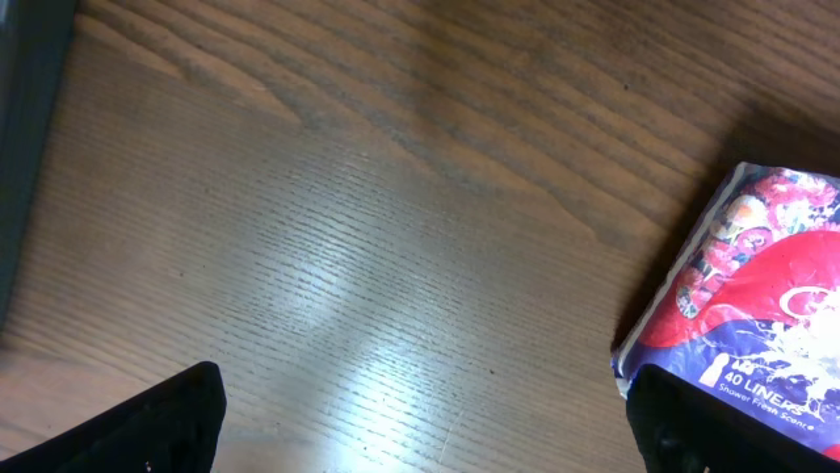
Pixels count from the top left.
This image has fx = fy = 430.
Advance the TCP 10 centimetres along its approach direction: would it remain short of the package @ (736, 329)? No
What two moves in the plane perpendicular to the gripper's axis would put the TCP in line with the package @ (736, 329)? 130 millimetres right; 38 millimetres down.
